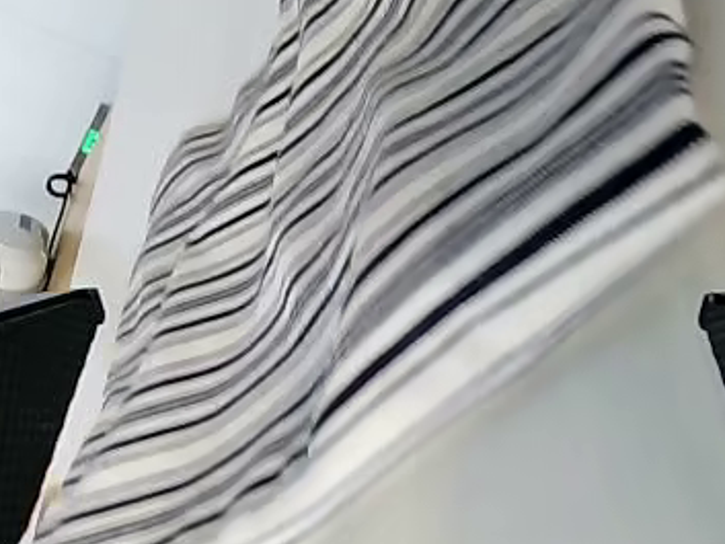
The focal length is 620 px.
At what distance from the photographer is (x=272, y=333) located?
212mm

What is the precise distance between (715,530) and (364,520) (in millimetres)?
93

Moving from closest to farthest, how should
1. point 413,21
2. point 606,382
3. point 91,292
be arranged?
point 91,292 → point 606,382 → point 413,21

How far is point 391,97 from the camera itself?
19.0 centimetres

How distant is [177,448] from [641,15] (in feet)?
0.65

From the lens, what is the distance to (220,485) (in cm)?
19.9

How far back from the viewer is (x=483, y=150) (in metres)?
0.15

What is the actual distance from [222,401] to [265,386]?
0.082 ft

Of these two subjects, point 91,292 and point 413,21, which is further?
point 413,21

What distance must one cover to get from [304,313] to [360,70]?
86 mm

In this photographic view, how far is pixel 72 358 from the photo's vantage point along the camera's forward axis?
0.301 ft

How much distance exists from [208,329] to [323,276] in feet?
0.23

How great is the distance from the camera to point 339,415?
6.05 inches

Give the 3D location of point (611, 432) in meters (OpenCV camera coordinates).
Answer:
(0.050, 0.033, 0.122)

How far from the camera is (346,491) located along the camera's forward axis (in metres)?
0.16

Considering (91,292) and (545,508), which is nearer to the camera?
(91,292)

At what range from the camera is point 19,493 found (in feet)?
0.26

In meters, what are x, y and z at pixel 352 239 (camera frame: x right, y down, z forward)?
(-0.003, -0.010, 0.183)

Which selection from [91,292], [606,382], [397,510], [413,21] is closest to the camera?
[91,292]

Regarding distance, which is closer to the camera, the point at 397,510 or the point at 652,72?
the point at 652,72

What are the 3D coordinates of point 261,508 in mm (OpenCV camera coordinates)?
(-28, 67, 179)

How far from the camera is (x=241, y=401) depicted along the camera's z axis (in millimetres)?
210
